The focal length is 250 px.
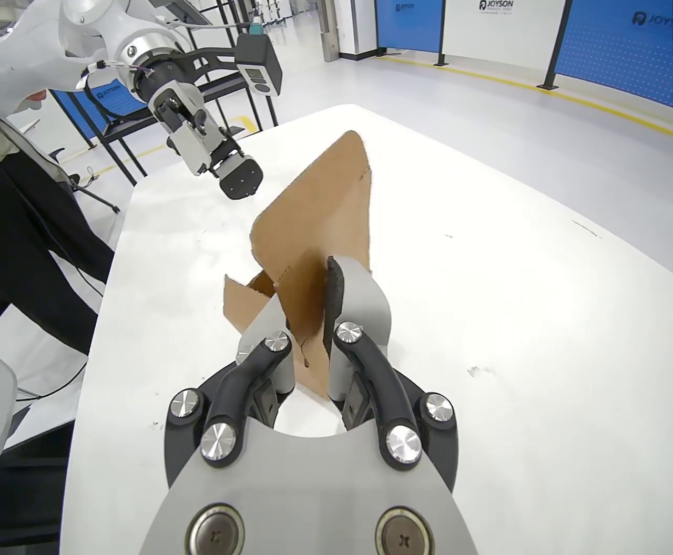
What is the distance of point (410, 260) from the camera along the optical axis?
0.916 feet

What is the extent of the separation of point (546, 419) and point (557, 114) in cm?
269.3

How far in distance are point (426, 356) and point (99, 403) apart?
31.0 centimetres

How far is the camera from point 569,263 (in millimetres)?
234

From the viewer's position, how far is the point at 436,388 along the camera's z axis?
0.629 feet

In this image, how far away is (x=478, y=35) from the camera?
2354 mm

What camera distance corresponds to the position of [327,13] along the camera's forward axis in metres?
3.438

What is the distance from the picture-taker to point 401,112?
2287 millimetres

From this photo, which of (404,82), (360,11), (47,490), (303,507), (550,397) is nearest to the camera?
(303,507)

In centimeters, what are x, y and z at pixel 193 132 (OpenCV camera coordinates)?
(-11.1, -12.3, 22.1)

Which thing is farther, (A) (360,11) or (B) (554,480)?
(A) (360,11)

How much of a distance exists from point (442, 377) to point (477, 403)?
2.9 centimetres

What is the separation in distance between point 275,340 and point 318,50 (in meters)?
5.123

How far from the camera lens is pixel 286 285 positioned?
10.0 cm

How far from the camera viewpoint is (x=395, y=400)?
6.7cm

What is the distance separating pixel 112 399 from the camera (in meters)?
0.242

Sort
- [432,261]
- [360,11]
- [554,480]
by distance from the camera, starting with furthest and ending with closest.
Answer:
[360,11], [432,261], [554,480]

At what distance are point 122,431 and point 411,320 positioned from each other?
277 mm

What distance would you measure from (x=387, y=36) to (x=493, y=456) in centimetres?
479.4

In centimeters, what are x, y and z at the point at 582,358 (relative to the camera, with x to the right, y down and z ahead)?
(20.7, 6.7, 18.0)

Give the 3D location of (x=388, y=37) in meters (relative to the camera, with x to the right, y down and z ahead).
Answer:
(0.993, -3.323, 3.355)

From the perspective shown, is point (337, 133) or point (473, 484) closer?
point (473, 484)

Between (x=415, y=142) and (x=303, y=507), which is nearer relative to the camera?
(x=303, y=507)
